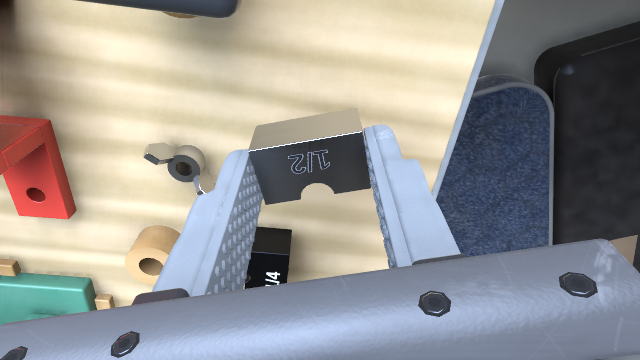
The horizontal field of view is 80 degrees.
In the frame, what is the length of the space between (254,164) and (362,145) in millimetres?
41

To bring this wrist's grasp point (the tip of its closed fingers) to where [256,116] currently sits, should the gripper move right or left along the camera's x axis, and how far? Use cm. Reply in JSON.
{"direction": "left", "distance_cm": 2.9}

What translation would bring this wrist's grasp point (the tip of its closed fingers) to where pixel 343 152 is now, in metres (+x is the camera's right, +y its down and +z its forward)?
(0.012, -0.002, -0.011)

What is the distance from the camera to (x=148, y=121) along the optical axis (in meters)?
0.198

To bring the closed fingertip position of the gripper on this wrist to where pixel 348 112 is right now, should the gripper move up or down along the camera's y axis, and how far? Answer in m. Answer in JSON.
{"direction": "up", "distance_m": 0.019}

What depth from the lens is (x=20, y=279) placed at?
0.816ft

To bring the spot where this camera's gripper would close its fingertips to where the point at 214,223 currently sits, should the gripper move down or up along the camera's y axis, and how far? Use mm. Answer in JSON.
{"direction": "down", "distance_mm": 21}

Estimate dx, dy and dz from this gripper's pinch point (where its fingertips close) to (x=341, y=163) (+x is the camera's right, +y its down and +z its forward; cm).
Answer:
(1.1, 0.2, -0.9)

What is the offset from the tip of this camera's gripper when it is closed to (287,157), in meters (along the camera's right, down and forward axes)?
(-0.009, 0.000, -0.010)

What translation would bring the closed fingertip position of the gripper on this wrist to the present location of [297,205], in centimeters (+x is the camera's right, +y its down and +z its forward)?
(-1.0, 2.3, 7.5)

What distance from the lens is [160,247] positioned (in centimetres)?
22.0

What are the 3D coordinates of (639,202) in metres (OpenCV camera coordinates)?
(0.929, 0.065, 1.109)

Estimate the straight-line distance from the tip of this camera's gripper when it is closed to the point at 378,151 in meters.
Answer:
0.034

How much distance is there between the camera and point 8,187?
0.208 meters

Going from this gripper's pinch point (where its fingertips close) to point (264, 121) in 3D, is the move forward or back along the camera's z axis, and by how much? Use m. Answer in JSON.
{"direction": "forward", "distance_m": 0.046}

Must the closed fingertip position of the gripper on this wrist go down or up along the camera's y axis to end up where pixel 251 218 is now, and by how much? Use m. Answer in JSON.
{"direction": "down", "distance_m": 0.022}

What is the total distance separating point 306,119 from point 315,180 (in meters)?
0.026

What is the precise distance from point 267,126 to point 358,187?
0.045 metres

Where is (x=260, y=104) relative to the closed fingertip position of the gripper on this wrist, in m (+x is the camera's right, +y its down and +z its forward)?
(-0.027, -0.030, 0.041)

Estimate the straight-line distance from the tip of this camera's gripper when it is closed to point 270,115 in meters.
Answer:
0.056
